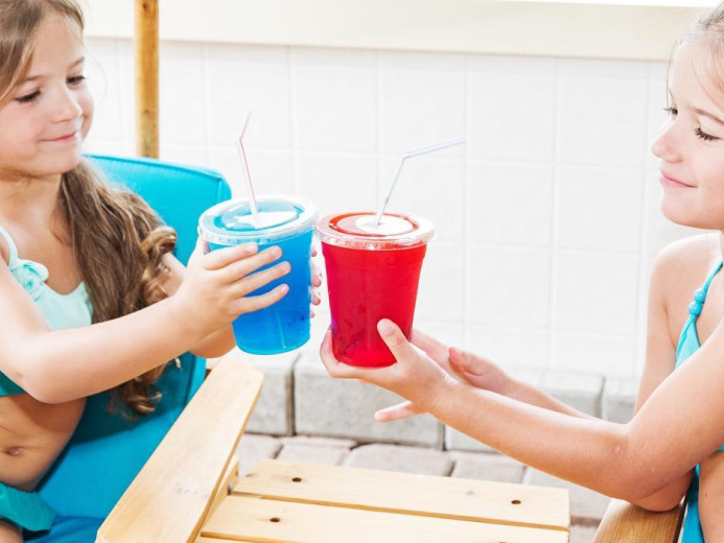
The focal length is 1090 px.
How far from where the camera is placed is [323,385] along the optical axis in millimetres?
2932

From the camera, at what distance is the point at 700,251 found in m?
1.59

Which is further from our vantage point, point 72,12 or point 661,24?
point 661,24

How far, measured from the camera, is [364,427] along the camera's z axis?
2955mm

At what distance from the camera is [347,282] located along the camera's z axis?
4.12ft

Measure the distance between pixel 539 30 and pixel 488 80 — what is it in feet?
0.59

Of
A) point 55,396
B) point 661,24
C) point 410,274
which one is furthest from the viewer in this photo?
point 661,24

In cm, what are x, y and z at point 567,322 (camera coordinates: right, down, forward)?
(54, 13, 288)

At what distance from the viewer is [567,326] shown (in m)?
2.88

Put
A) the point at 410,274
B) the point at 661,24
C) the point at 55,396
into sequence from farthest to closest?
the point at 661,24
the point at 55,396
the point at 410,274

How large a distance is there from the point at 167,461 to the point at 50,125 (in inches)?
20.7

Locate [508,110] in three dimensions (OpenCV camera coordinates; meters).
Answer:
(0.36, -0.40, 2.71)

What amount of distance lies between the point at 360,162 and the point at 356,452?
2.54ft

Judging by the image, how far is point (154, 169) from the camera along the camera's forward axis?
1978mm

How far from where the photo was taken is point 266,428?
3007mm

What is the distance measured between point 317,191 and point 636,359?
3.12ft

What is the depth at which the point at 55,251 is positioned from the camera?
178cm

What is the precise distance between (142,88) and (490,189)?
102 cm

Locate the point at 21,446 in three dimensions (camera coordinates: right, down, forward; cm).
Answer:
(-54, 28, 173)

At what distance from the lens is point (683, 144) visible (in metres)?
1.33

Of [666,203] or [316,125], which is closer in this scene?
[666,203]

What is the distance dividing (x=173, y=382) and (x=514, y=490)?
0.62 metres

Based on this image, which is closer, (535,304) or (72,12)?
(72,12)
